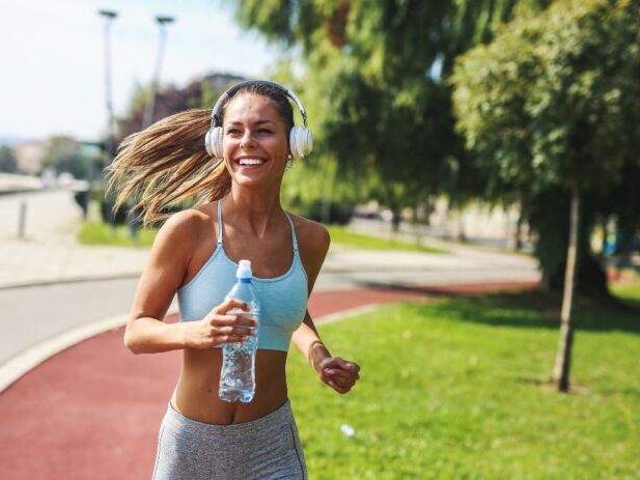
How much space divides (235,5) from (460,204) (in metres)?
6.59

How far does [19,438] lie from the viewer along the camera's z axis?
5.02 meters

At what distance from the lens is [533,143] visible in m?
7.23

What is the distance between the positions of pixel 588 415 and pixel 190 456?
5263 mm

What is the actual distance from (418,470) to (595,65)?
425 centimetres

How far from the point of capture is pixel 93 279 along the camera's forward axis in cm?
1365

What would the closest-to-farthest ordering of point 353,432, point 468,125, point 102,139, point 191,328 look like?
point 191,328 < point 353,432 < point 468,125 < point 102,139

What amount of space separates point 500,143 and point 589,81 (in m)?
1.26

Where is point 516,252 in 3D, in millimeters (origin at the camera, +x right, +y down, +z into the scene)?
(10413, 660, 37109)

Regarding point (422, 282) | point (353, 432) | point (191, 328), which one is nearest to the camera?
point (191, 328)

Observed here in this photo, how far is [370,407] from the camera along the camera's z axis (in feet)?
19.9

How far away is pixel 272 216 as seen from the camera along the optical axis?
7.94 feet

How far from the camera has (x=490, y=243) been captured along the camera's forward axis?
47061mm

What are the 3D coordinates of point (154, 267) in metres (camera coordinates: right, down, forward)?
(-0.50, 0.09, 2.14)

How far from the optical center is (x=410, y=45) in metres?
12.7

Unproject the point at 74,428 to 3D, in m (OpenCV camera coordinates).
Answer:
(-1.84, 1.42, 5.30)

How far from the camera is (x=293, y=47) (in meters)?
15.5

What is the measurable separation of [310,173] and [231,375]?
1226 centimetres

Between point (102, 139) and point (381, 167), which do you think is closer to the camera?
point (381, 167)

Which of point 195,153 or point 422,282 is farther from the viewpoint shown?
point 422,282

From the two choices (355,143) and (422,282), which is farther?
(422,282)

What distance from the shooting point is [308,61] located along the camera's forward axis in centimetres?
1522

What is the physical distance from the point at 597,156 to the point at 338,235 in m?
27.6
